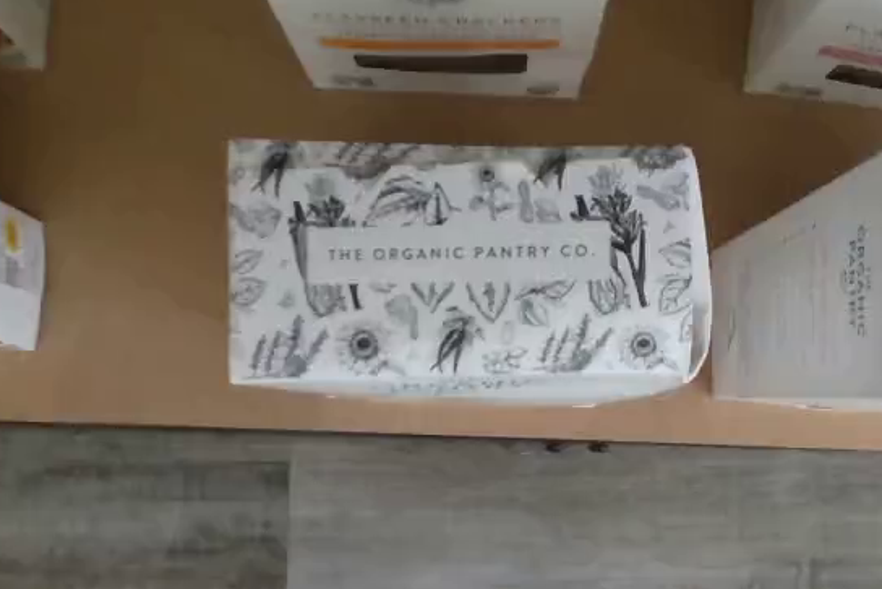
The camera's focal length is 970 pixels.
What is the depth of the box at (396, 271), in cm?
24.7
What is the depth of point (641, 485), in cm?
50.0
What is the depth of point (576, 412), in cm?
42.8
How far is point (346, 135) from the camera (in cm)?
44.3
